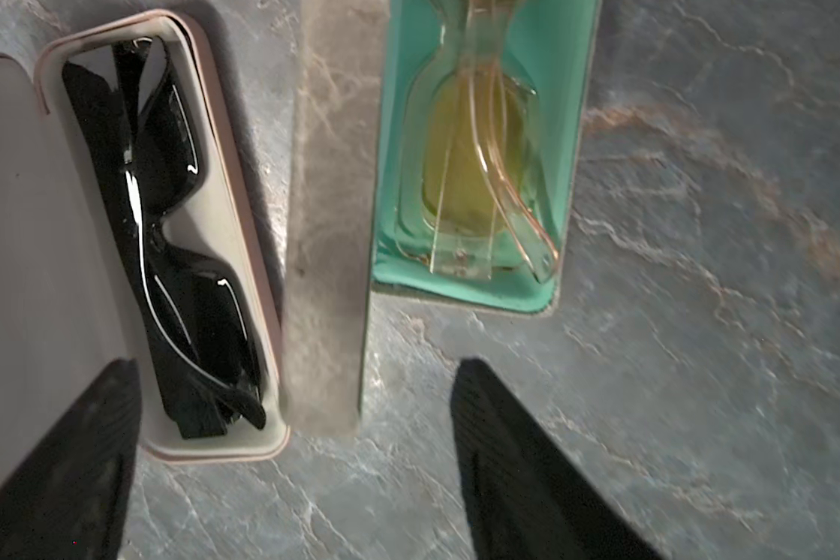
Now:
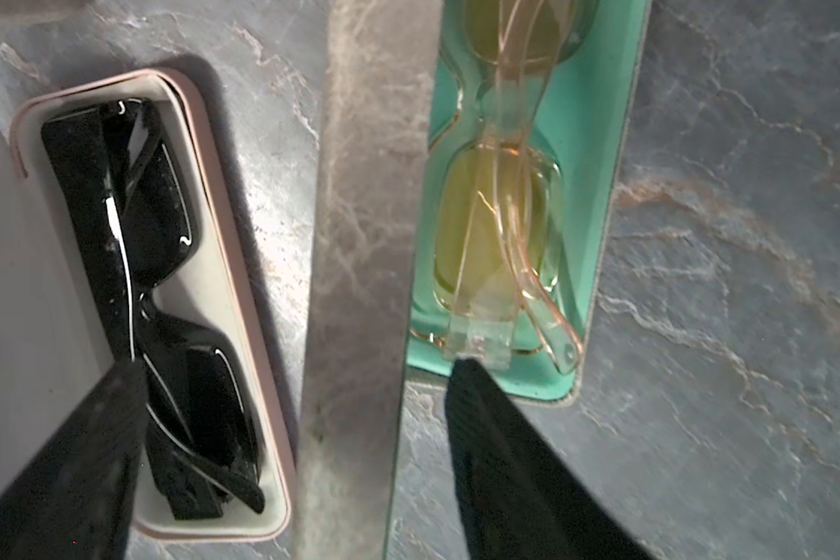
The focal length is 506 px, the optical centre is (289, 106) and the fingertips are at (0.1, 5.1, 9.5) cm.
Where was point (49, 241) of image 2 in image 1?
[69, 176]
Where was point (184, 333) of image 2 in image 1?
[192, 262]
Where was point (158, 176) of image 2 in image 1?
[167, 111]
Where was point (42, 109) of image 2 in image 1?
[63, 51]
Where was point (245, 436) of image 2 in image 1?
[249, 361]
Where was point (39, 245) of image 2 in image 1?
[59, 176]
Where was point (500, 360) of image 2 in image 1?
[483, 272]
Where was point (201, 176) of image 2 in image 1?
[207, 108]
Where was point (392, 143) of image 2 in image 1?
[358, 4]
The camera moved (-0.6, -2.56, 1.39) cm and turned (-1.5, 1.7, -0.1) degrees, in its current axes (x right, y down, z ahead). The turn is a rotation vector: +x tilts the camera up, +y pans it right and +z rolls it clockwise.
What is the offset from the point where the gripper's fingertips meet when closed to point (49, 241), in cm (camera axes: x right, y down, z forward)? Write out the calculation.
Same point in image 1: (69, 176)
Lens distortion: small
With the camera's turn undone = (69, 176) rotated by (1.5, -1.7, 0.1) degrees = (52, 163)
Disparity in y = 163 - 241 = -78 px
Pixels from centre = 163 - 106 = 57 px
Depth = (focal length * move down - pixels from centre * move ahead) / disparity = (506 * (-2.56) - 57 * 1.39) / (-78) = (-1295.36 - 79.23) / (-78) = -1374.59 / (-78) = 17.6 cm
Right of the camera ≈ -8.4 cm
Down from the camera ≈ 4.4 cm
From the fingertips = (right, down, depth) - fingertips = (-8.4, 4.4, 17.6) - (0.1, 5.1, 9.5) = (-8.5, -0.7, 8.1) cm
Is that point where the fingertips would close? no
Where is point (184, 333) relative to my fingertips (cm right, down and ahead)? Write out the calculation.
Same point in image 1: (192, 262)
Lens distortion: small
With the camera's turn undone = (192, 262) rotated by (1.5, -1.7, 0.1) degrees = (177, 248)
Disparity in y = 248 - 333 = -85 px
Pixels from centre = 248 - 106 = 142 px
Depth = (focal length * move down - pixels from centre * move ahead) / disparity = (506 * (-2.56) - 142 * 1.39) / (-85) = (-1295.36 - 197.38) / (-85) = -1492.74 / (-85) = 17.6 cm
Right of the camera ≈ -3.7 cm
Down from the camera ≈ 7.4 cm
From the fingertips = (right, down, depth) - fingertips = (-3.7, 7.4, 17.6) - (0.1, 5.1, 9.5) = (-3.8, 2.3, 8.1) cm
Is that point where the fingertips would close? no
